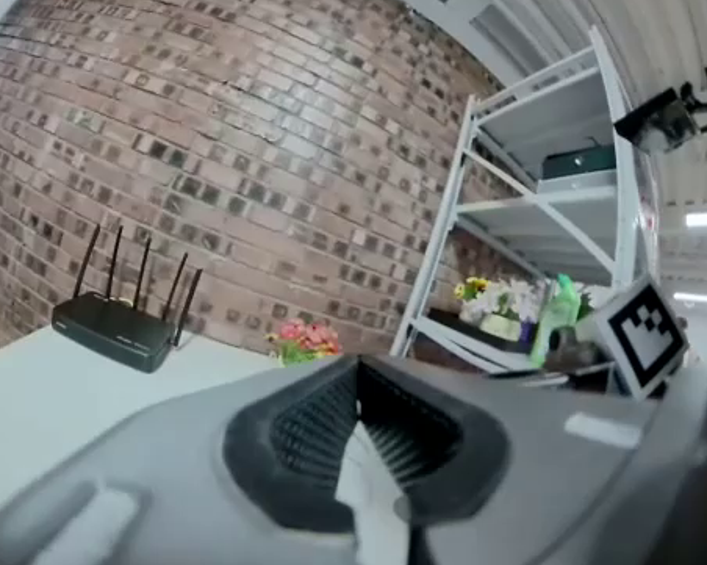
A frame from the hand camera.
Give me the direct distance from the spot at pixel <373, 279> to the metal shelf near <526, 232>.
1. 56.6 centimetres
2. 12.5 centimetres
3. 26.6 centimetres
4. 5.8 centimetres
1
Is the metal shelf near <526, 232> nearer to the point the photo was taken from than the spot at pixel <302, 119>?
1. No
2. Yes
1
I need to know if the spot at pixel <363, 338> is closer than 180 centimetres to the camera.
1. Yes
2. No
1
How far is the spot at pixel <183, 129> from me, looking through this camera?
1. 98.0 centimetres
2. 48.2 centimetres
2
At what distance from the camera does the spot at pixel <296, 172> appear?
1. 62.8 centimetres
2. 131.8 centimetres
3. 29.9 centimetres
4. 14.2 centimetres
1
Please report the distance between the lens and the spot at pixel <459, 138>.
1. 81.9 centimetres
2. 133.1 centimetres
1
